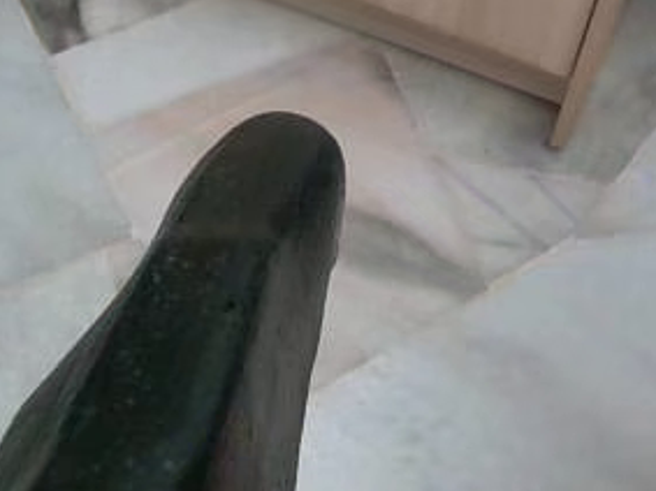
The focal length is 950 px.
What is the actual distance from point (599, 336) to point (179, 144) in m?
0.400

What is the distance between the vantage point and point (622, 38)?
982mm

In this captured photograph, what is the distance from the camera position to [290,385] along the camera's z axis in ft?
0.283

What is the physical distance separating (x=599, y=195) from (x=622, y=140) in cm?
8.0

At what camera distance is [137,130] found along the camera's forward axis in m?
0.862

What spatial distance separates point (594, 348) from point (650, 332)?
0.054 metres

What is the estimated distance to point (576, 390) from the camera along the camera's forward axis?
735 millimetres

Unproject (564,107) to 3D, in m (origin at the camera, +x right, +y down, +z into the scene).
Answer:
(0.214, -0.125, 0.833)

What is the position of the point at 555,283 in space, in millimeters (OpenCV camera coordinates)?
(193, 33, 793)

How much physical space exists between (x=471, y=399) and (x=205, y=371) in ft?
2.235

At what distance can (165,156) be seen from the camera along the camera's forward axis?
2.778 ft

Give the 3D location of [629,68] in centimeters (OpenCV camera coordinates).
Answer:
(31.7, -18.7, 95.5)

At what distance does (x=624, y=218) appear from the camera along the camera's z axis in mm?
838

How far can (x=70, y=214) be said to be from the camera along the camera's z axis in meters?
0.809

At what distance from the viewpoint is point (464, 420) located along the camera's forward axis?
717mm

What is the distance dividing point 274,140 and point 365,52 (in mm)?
860

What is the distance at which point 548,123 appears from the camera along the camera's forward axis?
0.899 m
